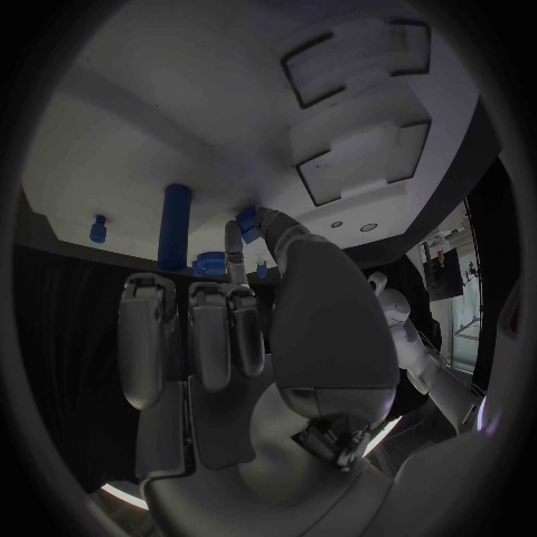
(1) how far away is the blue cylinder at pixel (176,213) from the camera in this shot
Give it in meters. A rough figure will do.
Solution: Around 0.07 m
